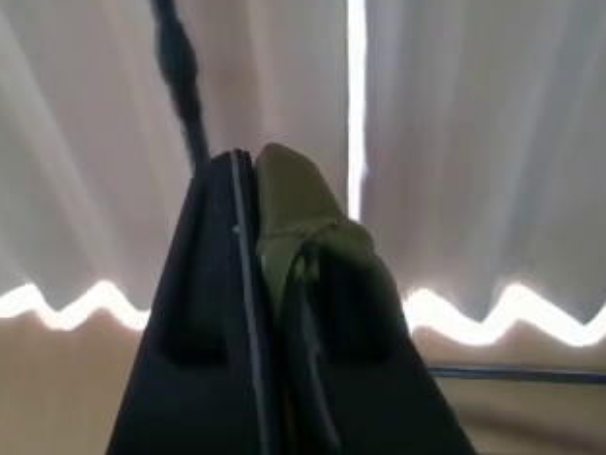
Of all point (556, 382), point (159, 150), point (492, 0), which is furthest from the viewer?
point (556, 382)

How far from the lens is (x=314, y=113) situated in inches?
32.85

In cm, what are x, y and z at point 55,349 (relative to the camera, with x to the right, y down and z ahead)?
(-51.6, 25.4, 128.9)

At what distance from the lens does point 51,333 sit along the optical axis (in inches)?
51.53

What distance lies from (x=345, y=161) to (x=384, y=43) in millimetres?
214

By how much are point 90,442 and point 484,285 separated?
771mm

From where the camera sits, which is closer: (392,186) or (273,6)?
(273,6)

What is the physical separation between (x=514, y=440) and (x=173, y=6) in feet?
3.109

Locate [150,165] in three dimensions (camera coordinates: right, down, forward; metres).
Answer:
(-0.233, -0.095, 0.950)

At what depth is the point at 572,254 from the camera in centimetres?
106.5

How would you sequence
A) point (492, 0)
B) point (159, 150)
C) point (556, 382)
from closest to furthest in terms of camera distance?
1. point (492, 0)
2. point (159, 150)
3. point (556, 382)

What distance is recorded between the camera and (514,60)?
0.754 meters

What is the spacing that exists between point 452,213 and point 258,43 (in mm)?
411

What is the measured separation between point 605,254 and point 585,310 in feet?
0.607

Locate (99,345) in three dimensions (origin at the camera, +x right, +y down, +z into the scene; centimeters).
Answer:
(-41.9, 24.3, 128.9)

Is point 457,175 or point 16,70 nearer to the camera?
point 16,70

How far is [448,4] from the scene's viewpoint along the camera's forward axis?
0.707 m

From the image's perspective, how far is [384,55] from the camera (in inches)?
28.29

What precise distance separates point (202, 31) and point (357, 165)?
0.280 metres

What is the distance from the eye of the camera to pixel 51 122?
0.815m

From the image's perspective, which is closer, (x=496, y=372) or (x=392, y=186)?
(x=392, y=186)

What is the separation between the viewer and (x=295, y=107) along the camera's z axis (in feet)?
2.762

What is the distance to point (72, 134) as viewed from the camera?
2.749ft
